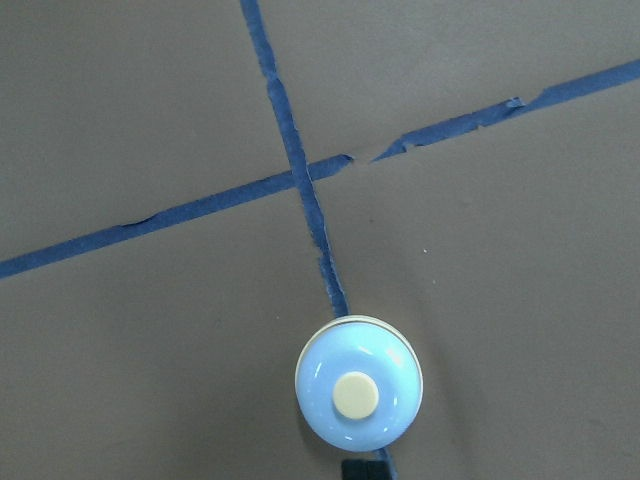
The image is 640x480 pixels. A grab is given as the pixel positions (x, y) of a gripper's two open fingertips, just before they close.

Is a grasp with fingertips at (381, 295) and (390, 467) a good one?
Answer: Yes

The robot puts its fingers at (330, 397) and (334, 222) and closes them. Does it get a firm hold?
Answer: No

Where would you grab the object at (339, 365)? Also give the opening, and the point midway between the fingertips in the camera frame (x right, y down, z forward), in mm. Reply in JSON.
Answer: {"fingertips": [[277, 359], [442, 398]], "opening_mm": 84, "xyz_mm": [18, 70, 232]}

